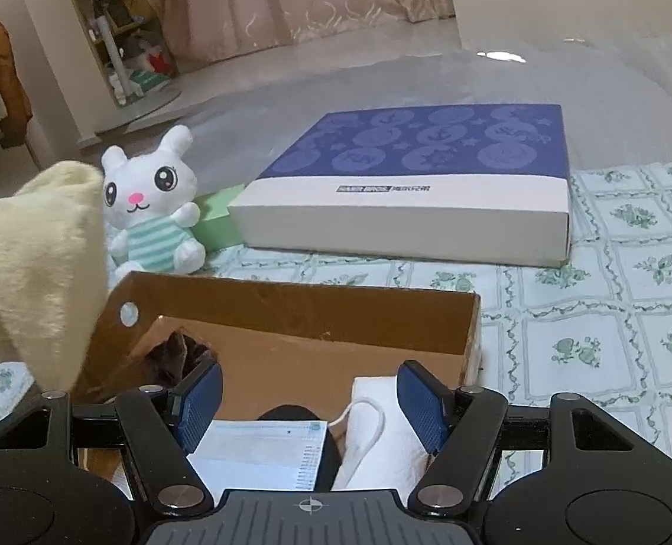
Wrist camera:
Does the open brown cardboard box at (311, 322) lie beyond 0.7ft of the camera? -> Yes
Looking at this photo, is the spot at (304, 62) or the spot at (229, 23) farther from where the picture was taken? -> The spot at (229, 23) is more distant.
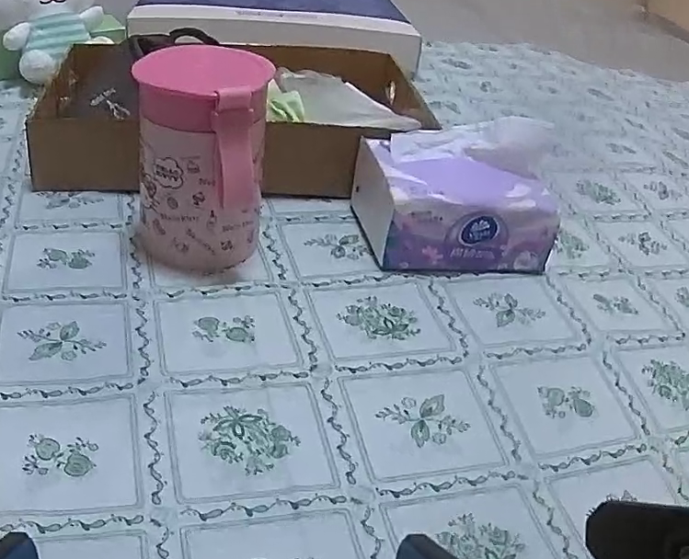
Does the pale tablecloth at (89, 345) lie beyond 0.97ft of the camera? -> Yes
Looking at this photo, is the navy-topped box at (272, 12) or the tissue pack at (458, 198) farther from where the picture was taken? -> The navy-topped box is more distant.
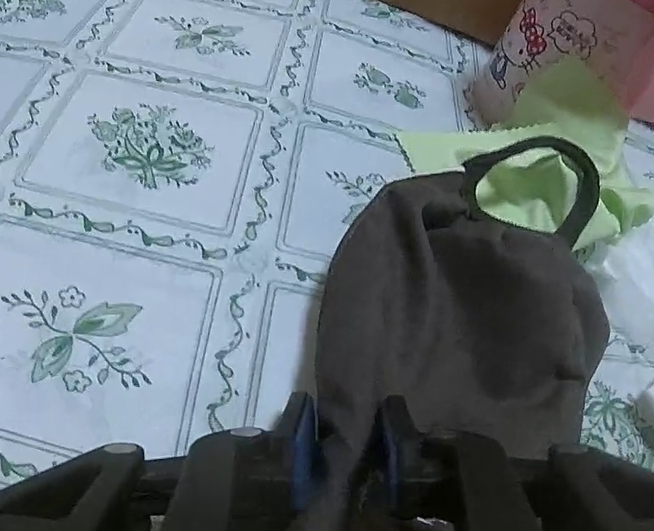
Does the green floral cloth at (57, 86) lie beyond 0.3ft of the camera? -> Yes
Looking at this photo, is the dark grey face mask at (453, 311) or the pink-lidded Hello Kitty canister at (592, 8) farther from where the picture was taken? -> The pink-lidded Hello Kitty canister is more distant.
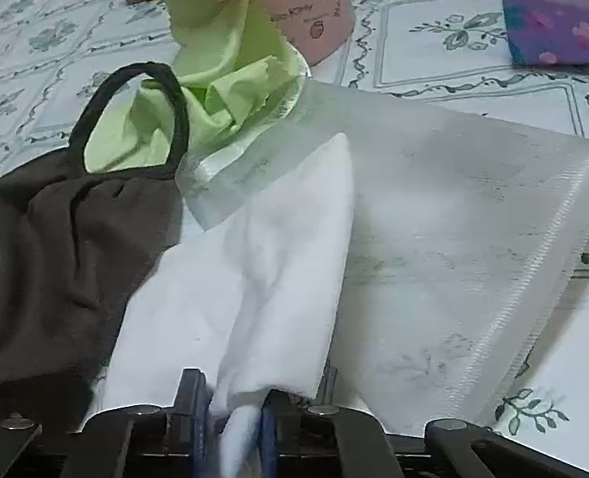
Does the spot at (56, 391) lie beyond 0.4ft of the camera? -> Yes
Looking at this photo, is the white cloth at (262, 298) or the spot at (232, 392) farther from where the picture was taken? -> The white cloth at (262, 298) is more distant.
